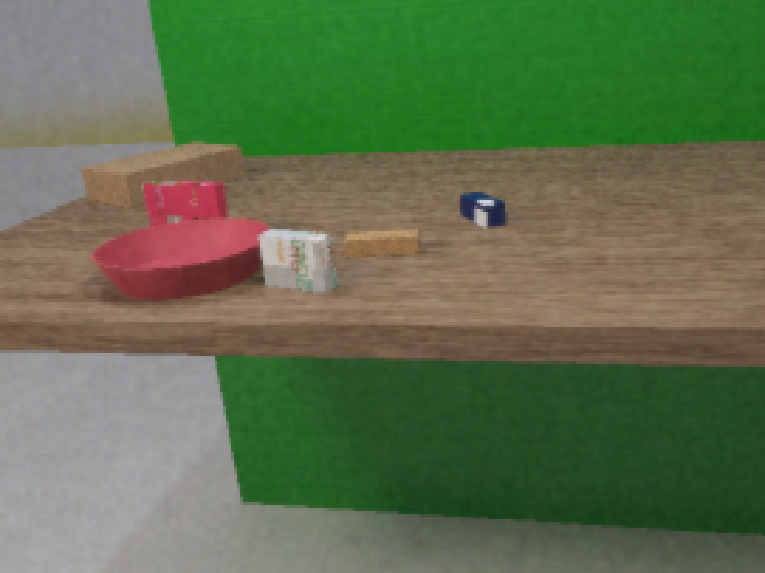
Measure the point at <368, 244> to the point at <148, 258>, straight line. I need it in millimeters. 203
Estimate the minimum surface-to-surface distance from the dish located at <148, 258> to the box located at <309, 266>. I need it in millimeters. 11
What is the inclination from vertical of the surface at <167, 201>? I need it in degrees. 0
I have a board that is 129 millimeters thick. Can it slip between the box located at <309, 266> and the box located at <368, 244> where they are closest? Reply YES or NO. NO
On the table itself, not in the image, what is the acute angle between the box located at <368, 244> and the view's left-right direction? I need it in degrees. 6
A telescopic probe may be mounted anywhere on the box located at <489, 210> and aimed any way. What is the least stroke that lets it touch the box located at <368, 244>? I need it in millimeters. 75
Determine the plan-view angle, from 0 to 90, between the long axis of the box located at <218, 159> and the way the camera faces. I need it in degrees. 44
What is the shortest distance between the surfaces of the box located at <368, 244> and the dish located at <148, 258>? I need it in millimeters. 64
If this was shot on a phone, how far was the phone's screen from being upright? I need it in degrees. 19
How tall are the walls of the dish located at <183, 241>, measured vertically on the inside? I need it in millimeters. 26
